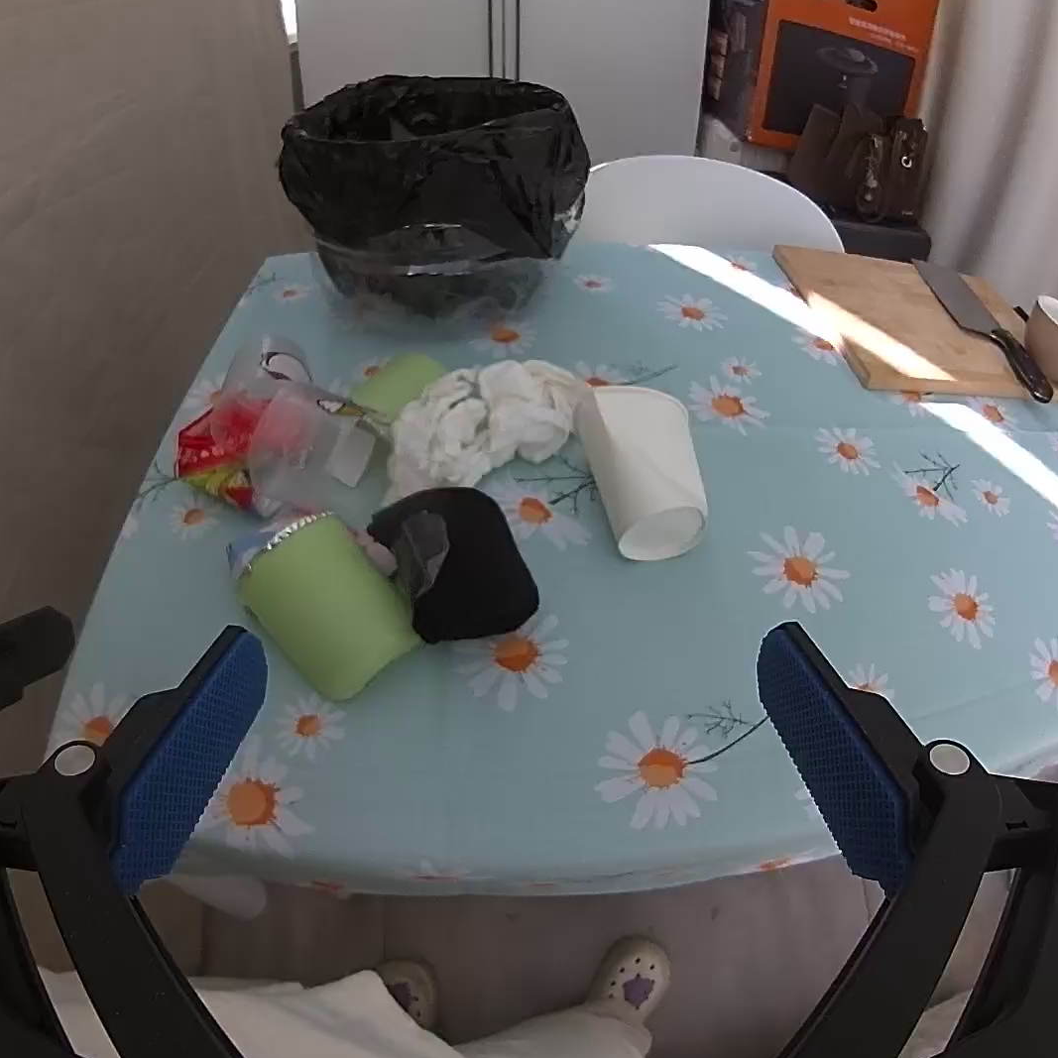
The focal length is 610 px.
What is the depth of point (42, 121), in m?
0.432
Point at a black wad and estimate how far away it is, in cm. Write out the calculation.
Position in the image: (465, 564)
Edges: (419, 491), (489, 638)
Size in pixels = sqrt((489 - 419)**2 + (638 - 491)**2) = 163 px
Actual size ~ 8.3 cm
Depth = focal length * actual size / size in pixels = 610 * 8.3 / 163 = 31.1 cm
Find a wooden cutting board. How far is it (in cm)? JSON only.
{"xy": [883, 317], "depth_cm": 52.9}
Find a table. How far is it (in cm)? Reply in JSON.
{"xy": [889, 628], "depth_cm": 30.8}
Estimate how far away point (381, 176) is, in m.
0.384
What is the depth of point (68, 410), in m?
0.552
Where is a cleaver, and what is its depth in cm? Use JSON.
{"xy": [973, 322], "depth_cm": 52.6}
